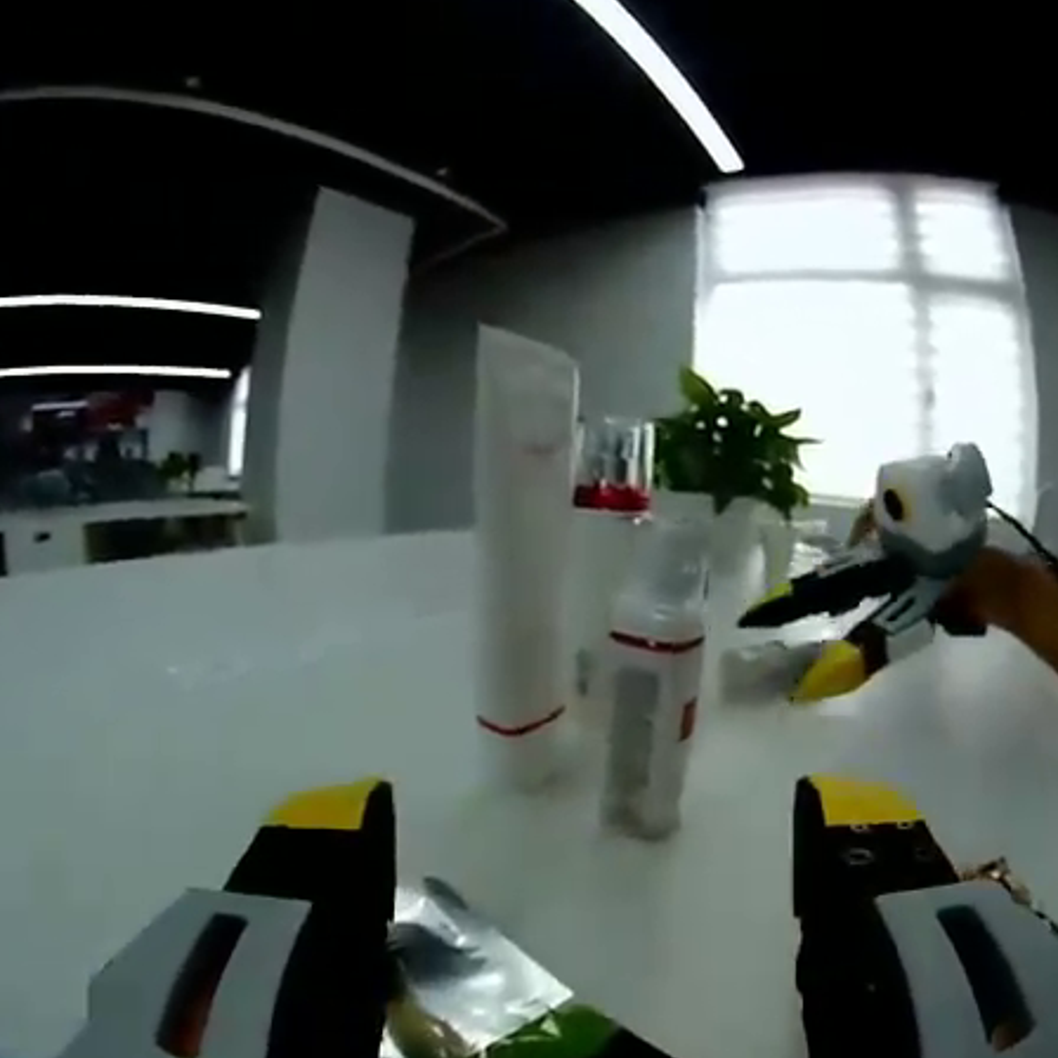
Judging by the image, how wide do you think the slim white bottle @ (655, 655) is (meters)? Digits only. 0.033
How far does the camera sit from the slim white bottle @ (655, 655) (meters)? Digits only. 0.162
